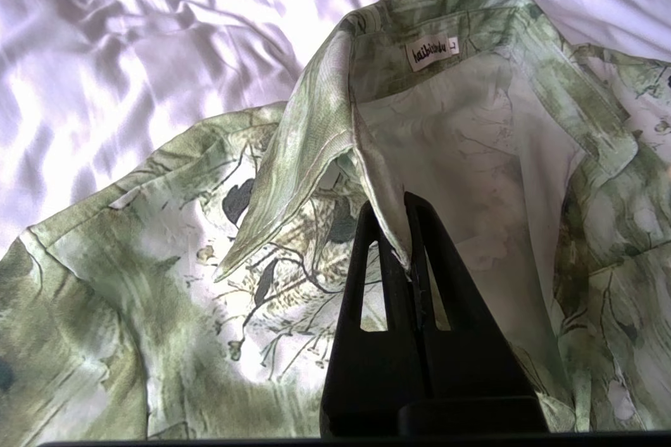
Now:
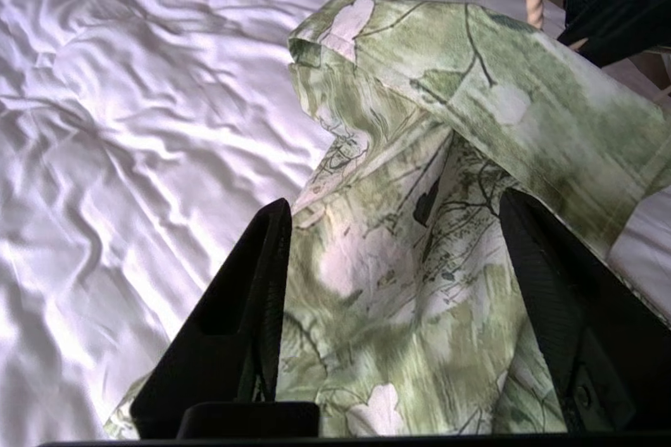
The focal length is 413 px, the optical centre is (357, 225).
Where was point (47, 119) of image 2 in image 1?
[247, 44]
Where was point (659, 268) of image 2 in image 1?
out of view
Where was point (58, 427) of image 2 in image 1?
out of view
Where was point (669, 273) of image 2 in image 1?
out of view
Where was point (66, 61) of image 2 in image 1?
out of view
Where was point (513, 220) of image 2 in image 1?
on the gripper
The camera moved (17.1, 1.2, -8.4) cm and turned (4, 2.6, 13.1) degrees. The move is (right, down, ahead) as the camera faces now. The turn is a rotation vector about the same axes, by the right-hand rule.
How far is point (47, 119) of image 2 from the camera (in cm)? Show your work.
Same point in image 1: (247, 44)
Lens distortion: small
With the camera's turn undone = (247, 44) rotated by (-4, -2.6, -13.1) degrees = (195, 106)
Disparity in x = 195 − 47 = 148 px
Pixels from centre = 195 − 357 = -162 px
Depth = (focal length × move right − pixels from centre × move ahead) ÷ disparity = (413 × 17.1 − (-162) × (-8.4)) ÷ 148 = (7062.3 − 1360.8) ÷ 148 = 5701.5 ÷ 148 = 38.5 cm
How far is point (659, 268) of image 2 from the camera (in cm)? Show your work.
Same point in image 1: out of view, so can't triangulate
Depth ≈ 37.3 cm
